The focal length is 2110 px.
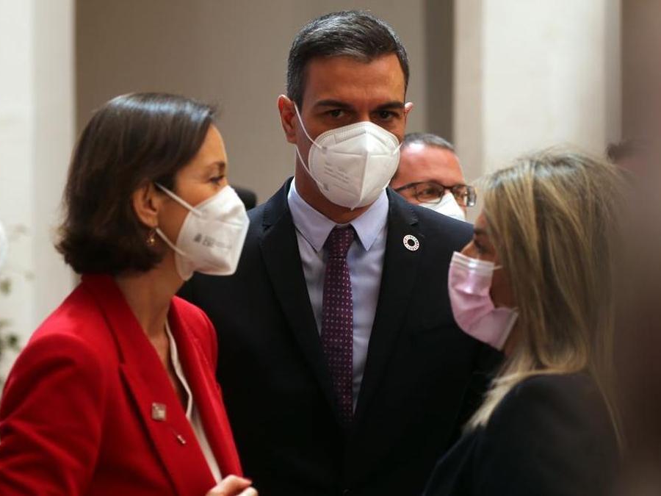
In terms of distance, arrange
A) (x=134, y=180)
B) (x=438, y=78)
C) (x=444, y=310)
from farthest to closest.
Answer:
(x=438, y=78) > (x=444, y=310) > (x=134, y=180)

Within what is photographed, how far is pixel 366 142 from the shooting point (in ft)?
17.4

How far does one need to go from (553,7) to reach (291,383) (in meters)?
7.22

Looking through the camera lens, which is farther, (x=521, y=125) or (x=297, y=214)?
(x=521, y=125)

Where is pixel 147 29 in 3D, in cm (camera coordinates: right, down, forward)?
(-132, -157, 1524)

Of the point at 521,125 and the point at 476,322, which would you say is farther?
the point at 521,125

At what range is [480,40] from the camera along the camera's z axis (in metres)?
12.0

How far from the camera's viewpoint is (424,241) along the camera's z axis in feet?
17.7

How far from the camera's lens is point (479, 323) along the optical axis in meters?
4.31

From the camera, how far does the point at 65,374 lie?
368 centimetres

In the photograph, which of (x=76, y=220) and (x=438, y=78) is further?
(x=438, y=78)

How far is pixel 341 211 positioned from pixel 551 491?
215 cm

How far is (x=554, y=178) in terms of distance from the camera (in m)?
3.91

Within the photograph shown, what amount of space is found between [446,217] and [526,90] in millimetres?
6241

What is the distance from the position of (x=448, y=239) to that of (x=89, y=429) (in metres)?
1.99

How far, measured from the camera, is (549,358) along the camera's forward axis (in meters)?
3.69

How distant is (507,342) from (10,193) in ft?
23.2

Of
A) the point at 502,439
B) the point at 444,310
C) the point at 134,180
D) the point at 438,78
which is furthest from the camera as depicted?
the point at 438,78

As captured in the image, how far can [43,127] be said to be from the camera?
11.2 m

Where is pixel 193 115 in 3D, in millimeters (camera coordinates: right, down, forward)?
(-279, -269, 4295)

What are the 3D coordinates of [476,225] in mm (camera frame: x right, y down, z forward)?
(295, -45, 4280)

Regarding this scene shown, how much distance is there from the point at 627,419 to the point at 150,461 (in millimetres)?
2399

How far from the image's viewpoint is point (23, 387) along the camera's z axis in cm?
367
